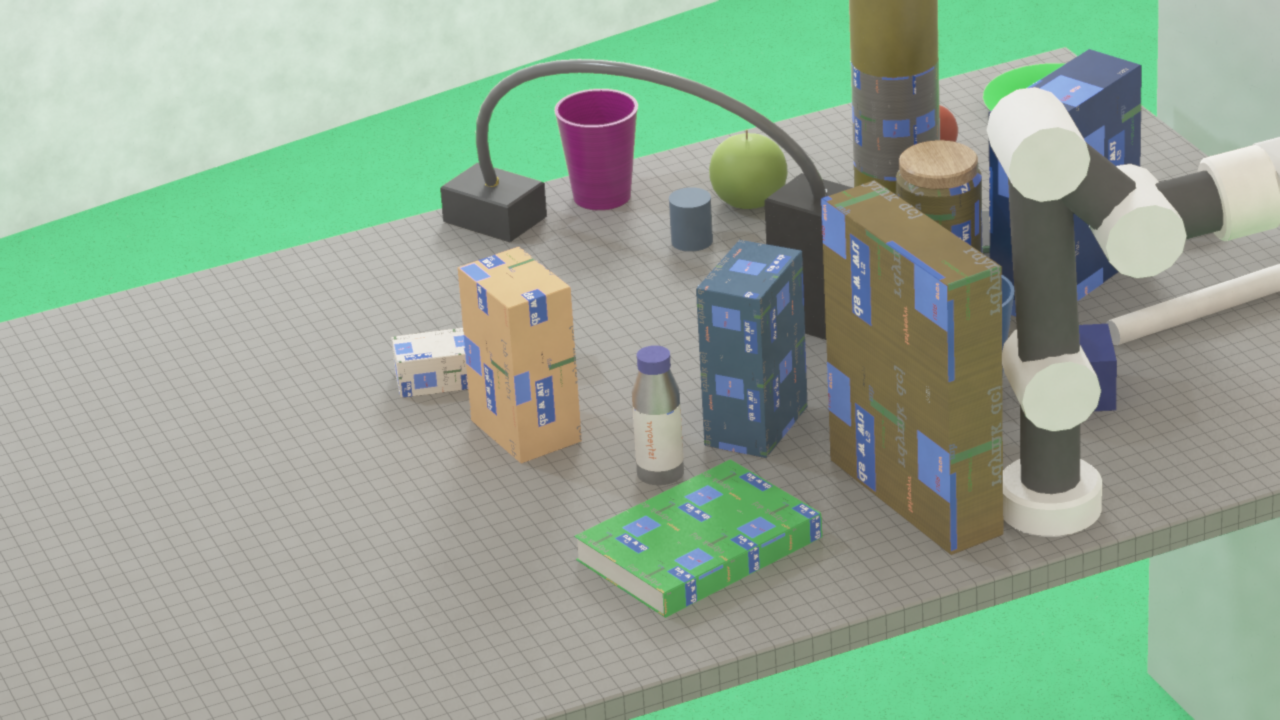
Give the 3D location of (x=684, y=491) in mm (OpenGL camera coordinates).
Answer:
(40, -117, -3395)

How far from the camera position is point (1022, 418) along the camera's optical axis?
3323 mm

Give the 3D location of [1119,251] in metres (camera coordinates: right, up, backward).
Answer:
(0.400, 0.091, -3.190)

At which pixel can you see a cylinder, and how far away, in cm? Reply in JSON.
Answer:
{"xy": [690, 219], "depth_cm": 380.3}

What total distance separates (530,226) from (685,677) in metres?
0.80

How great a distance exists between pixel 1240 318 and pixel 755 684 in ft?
3.98

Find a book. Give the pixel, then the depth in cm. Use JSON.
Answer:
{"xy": [698, 537], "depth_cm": 333.0}

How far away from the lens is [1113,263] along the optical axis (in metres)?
3.19

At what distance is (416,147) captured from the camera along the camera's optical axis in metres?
5.97

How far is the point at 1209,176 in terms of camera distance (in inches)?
126.51

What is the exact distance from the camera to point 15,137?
225.73 inches

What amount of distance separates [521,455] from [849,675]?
1297 millimetres

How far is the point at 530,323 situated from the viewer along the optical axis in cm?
343.3

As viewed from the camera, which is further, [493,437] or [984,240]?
[984,240]

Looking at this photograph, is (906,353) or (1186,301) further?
(1186,301)

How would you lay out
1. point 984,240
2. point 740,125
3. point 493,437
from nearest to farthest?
point 493,437
point 984,240
point 740,125

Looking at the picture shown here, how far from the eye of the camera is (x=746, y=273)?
3.44 m

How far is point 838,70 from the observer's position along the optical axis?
20.094 feet

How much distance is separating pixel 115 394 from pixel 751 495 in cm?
65.8
